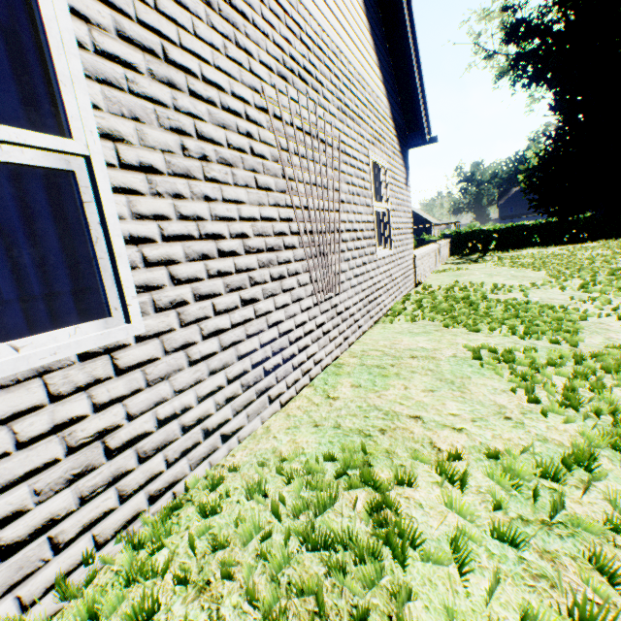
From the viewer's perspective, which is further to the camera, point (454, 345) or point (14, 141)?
point (454, 345)

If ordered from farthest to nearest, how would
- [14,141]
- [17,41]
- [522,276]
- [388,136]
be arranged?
1. [522,276]
2. [388,136]
3. [17,41]
4. [14,141]

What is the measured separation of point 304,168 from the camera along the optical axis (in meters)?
2.94

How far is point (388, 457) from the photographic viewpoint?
1676 mm

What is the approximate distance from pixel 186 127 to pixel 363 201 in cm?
305

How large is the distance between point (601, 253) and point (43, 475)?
44.9ft

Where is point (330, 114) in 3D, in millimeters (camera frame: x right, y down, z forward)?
(222, -2191, 3463)

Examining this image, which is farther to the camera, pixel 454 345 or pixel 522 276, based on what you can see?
pixel 522 276

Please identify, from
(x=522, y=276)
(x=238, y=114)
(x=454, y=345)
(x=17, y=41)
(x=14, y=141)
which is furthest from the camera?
(x=522, y=276)

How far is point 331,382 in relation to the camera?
2.90m

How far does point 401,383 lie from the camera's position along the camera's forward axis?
2637mm

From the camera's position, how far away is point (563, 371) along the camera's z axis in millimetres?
2402

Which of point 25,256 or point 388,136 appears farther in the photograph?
point 388,136

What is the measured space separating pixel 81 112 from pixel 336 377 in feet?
8.37

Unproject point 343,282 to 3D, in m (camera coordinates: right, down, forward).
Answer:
(0.40, -0.33, 3.75)

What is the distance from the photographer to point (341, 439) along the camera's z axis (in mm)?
1925

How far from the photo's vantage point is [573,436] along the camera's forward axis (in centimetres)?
167

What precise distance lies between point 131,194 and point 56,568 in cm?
159

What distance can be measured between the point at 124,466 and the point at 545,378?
2846 mm

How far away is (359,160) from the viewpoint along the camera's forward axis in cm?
427

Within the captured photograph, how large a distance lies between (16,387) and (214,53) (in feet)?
6.99

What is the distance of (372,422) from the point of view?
209cm

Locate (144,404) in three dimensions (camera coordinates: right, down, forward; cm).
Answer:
(-82, 46, 153)
